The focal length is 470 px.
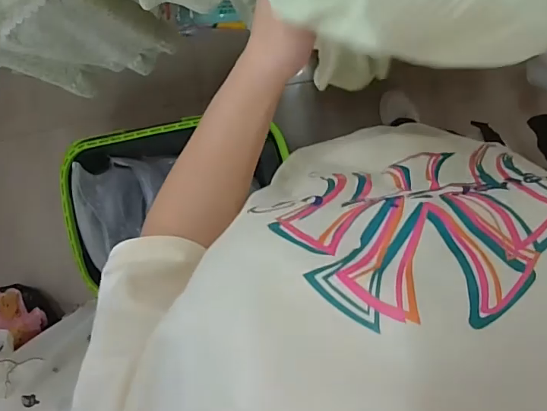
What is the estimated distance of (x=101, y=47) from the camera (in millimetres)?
729

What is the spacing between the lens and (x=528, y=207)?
221 millimetres

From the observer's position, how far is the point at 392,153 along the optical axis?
0.339 m

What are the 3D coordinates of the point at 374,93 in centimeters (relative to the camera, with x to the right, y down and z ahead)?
(27.8, -30.6, 123.5)

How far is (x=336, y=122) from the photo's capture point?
1.223 meters

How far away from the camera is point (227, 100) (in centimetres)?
32.3

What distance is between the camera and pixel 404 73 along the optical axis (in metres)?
1.264

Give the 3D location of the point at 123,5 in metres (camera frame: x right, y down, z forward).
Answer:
(-0.245, -0.300, 0.657)

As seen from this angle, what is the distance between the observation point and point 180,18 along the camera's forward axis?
1110 mm

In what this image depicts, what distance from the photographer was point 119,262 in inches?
13.18

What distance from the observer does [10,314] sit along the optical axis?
38.22 inches
